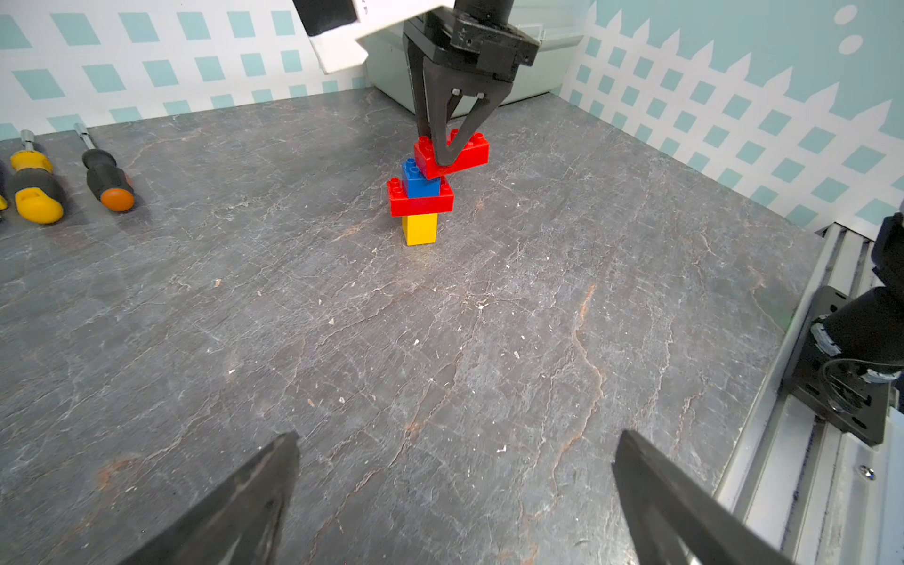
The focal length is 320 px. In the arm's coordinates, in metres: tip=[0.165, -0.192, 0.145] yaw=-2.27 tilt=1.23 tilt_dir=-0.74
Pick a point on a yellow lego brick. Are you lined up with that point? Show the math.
Yellow lego brick: at (419, 226)
Spot straight below the gripper: (431, 526)
Error right in the image: about -0.025 m
Error up in the image: about 0.234 m
Image right, in the arm's axes = (cos(yaw), sin(yaw)) = (cos(-2.27), sin(-2.27)) = (-0.644, -0.765)
Image up, in the arm's axes = (-sin(yaw), cos(yaw)) = (0.765, -0.644)
Move = error right * image right + error up * image up = -0.025 * (-0.644, -0.765) + 0.234 * (0.765, -0.644) = (0.195, -0.132) m
New position = tip + move = (0.165, -0.192) + (0.195, -0.132) = (0.360, -0.324) m
Length of the move = sqrt(0.195^2 + (-0.132)^2) = 0.235 m
Lined up (within 0.02 m)? 0.235 >= 0.02, so no
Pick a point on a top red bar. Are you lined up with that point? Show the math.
Top red bar: at (475, 154)
Spot straight below the gripper: (431, 526)
Error right in the image: about 0.023 m
Error up in the image: about 0.244 m
Image right, in the arm's axes = (cos(yaw), sin(yaw)) = (cos(-2.27), sin(-2.27)) = (-0.644, -0.765)
Image up, in the arm's axes = (-sin(yaw), cos(yaw)) = (0.765, -0.644)
Move = error right * image right + error up * image up = 0.023 * (-0.644, -0.765) + 0.244 * (0.765, -0.644) = (0.172, -0.175) m
New position = tip + move = (0.165, -0.192) + (0.172, -0.175) = (0.337, -0.367) m
Length of the move = sqrt(0.172^2 + (-0.175)^2) = 0.245 m
Lined up (within 0.02 m)? 0.245 >= 0.02, so no
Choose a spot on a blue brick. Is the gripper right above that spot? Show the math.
Blue brick: at (419, 187)
Spot straight below the gripper: (431, 526)
Error right in the image: about -0.026 m
Error up in the image: about 0.234 m
Image right, in the arm's axes = (cos(yaw), sin(yaw)) = (cos(-2.27), sin(-2.27)) = (-0.644, -0.765)
Image up, in the arm's axes = (-sin(yaw), cos(yaw)) = (0.765, -0.644)
Move = error right * image right + error up * image up = -0.026 * (-0.644, -0.765) + 0.234 * (0.765, -0.644) = (0.196, -0.131) m
New position = tip + move = (0.165, -0.192) + (0.196, -0.131) = (0.361, -0.323) m
Length of the move = sqrt(0.196^2 + (-0.131)^2) = 0.236 m
Lined up (within 0.02 m)? 0.236 >= 0.02, so no
